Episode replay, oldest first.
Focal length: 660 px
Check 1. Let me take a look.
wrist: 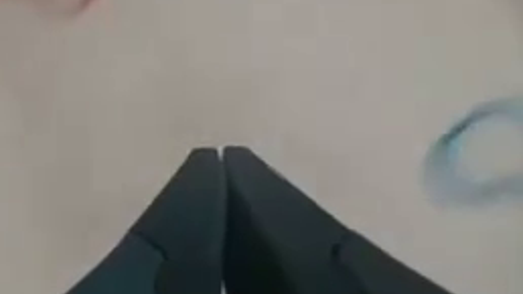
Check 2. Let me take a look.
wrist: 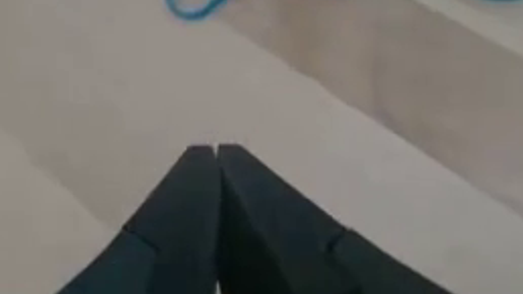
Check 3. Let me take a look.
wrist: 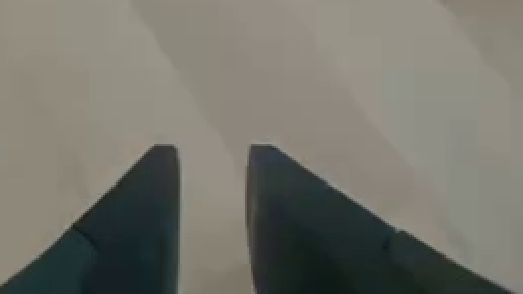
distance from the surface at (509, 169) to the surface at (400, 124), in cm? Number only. 4
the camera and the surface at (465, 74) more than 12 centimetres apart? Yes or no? Yes.
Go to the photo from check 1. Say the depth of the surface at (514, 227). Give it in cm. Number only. 26
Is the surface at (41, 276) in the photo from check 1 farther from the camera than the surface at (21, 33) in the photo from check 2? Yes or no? No.
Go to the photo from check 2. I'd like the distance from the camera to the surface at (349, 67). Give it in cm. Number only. 25
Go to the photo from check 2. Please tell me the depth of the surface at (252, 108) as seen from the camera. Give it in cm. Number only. 26
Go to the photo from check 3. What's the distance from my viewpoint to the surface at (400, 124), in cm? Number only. 24
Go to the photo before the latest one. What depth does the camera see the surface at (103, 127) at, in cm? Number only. 27
